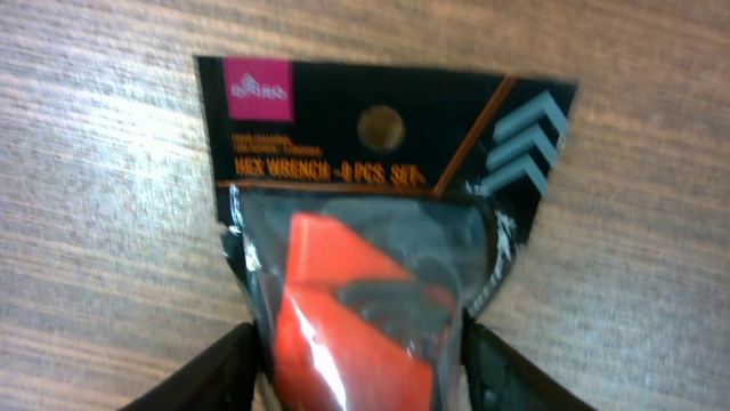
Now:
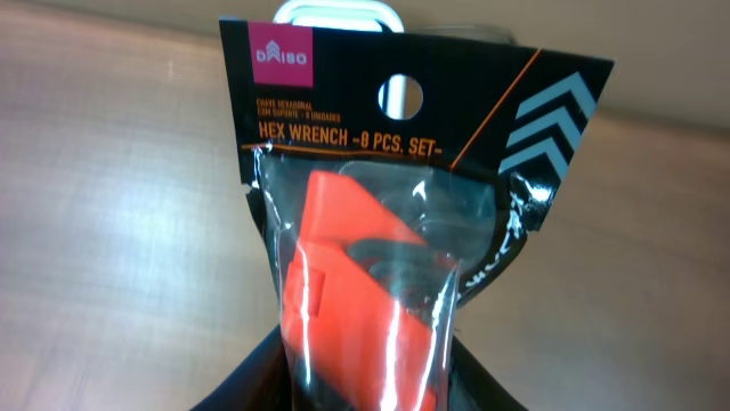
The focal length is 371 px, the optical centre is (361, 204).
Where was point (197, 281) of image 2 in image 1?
out of view
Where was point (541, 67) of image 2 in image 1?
on the gripper
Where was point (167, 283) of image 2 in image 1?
out of view
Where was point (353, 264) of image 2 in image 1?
moved
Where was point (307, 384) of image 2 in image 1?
moved
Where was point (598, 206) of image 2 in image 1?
out of view
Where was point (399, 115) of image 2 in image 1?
moved
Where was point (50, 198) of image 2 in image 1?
out of view
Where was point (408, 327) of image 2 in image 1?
moved
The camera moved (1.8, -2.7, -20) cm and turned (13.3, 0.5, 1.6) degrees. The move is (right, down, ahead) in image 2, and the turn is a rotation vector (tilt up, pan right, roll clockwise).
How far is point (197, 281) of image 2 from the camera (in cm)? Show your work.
Match in image 1: out of view, so can't triangulate
Depth by eye ~ 29.5 cm
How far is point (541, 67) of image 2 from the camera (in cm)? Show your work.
Match in image 1: it moves with the camera, so can't triangulate
Depth by eye ~ 8.0 cm
